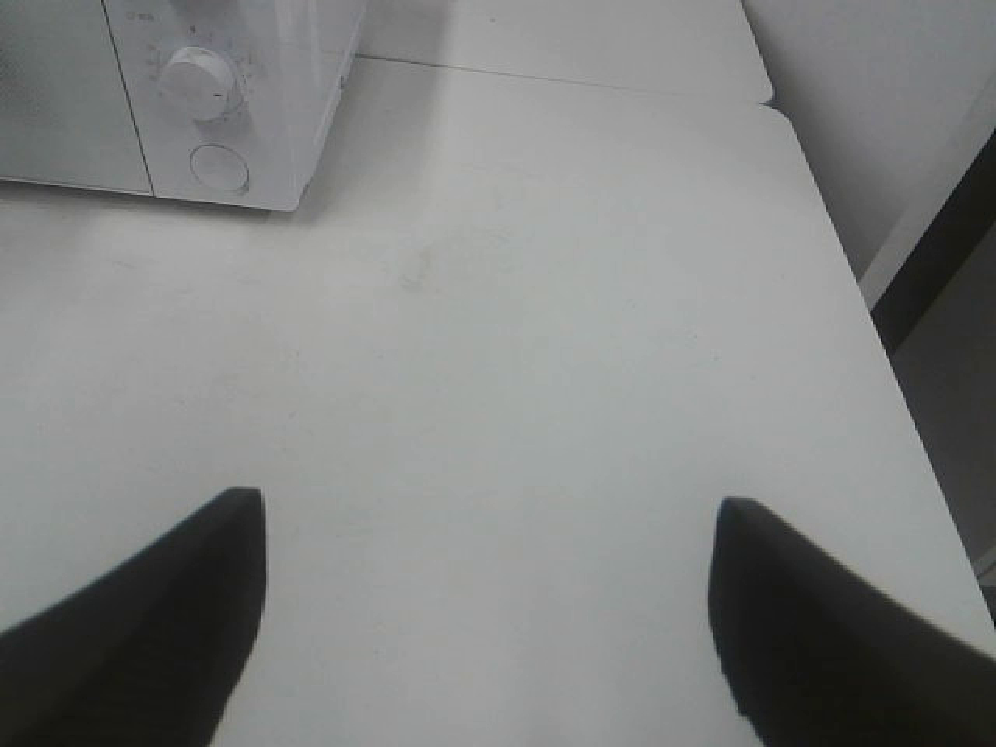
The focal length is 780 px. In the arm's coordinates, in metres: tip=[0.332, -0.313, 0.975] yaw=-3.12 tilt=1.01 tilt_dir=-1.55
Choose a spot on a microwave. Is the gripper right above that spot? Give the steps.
Microwave: pixel (181, 100)
Going straight down, the gripper lands: below the image
Offset right in the image ~ -0.170 m
Offset up in the image ~ 0.326 m
Image right, in the arm's axes = (cos(yaw), sin(yaw)) = (cos(-3.12), sin(-3.12)) = (-1.000, -0.022)
Image up, in the arm's axes = (-sin(yaw), cos(yaw)) = (0.022, -1.000)
Move = offset right * image right + offset up * image up = -0.170 * (-1.000, -0.022) + 0.326 * (0.022, -1.000) = (0.177, -0.322) m
Target = tip + move = (0.332, -0.313) + (0.177, -0.322) = (0.509, -0.635) m
Distance to move = sqrt(0.177**2 + (-0.322)**2) = 0.367 m
Lined up (within 0.02 m)? 0.367 >= 0.02, so no
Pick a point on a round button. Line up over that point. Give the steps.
Round button: pixel (220, 167)
Going straight down, the gripper lands: below the image
Offset right in the image ~ -0.163 m
Offset up in the image ~ 0.334 m
Image right, in the arm's axes = (cos(yaw), sin(yaw)) = (cos(-3.12), sin(-3.12)) = (-1.000, -0.022)
Image up, in the arm's axes = (-sin(yaw), cos(yaw)) = (0.022, -1.000)
Move = offset right * image right + offset up * image up = -0.163 * (-1.000, -0.022) + 0.334 * (0.022, -1.000) = (0.170, -0.330) m
Target = tip + move = (0.332, -0.313) + (0.170, -0.330) = (0.502, -0.643) m
Distance to move = sqrt(0.170**2 + (-0.330)**2) = 0.371 m
Lined up already (within 0.02 m)? 0.371 >= 0.02, so no
